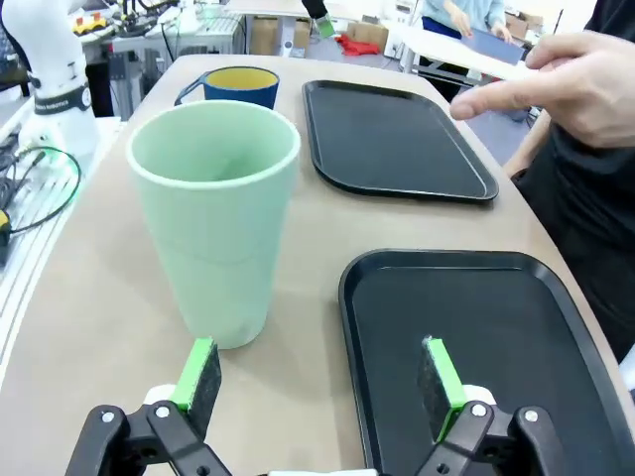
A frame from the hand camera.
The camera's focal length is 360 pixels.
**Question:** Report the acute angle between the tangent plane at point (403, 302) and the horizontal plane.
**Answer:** 1 degree.

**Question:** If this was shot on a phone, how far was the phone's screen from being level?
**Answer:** 46 degrees.

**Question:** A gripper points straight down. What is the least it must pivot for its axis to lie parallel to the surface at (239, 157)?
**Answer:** 5 degrees.

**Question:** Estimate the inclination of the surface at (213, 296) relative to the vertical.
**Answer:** 5 degrees.

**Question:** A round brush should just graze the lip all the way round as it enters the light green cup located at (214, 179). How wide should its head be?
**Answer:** 3.3 in.

